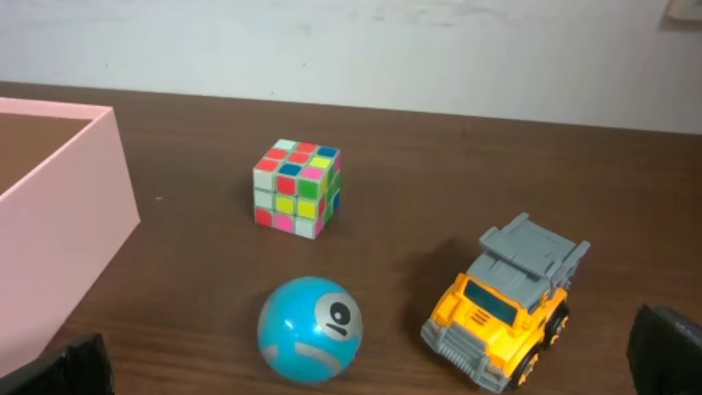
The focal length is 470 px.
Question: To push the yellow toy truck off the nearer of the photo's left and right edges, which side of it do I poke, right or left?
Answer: left

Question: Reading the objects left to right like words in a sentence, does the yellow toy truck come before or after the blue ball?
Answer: after

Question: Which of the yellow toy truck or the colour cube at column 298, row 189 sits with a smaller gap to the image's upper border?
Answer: the colour cube

